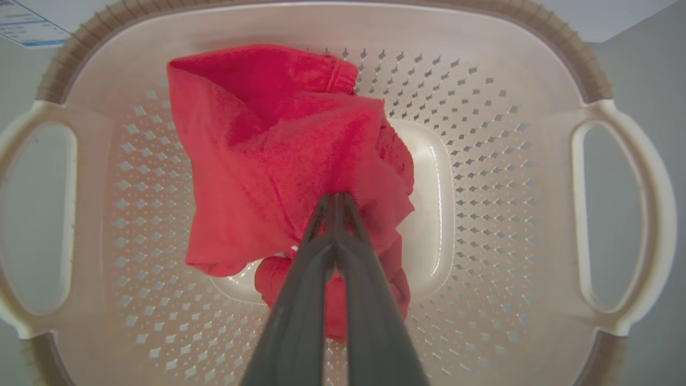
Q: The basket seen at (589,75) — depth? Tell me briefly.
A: Estimated at 135mm.
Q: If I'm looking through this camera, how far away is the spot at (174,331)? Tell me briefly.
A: Roughly 185mm from the viewpoint.
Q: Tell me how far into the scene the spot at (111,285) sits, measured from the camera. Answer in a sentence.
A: The depth is 160mm.
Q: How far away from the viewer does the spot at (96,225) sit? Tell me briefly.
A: Somewhere near 156mm.
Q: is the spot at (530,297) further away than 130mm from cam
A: yep
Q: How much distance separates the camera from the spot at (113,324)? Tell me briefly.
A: 154mm from the camera.
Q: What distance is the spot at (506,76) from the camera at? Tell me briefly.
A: Around 169mm.
